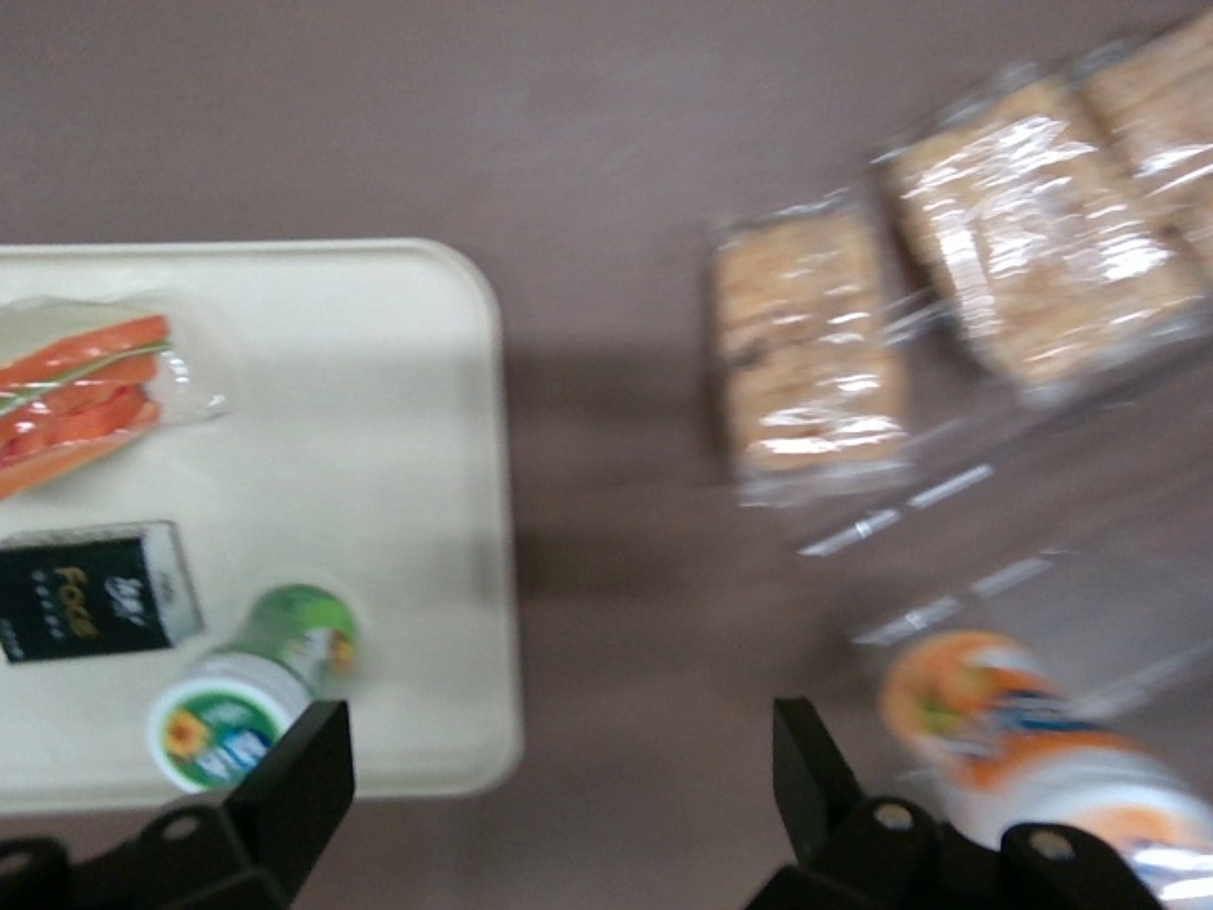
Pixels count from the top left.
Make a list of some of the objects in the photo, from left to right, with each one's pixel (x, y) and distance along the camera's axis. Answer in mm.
1. clear plastic bag: [82, 382]; 277 mm
2. black box: [114, 588]; 308 mm
3. white plastic tray: [361, 452]; 327 mm
4. clear plastic bag: [814, 380]; 275 mm
5. orange and white bottle: [1007, 749]; 209 mm
6. clear plastic bag: [1033, 632]; 366 mm
7. clear plastic bag: [1052, 268]; 277 mm
8. clear plastic bag: [1155, 97]; 274 mm

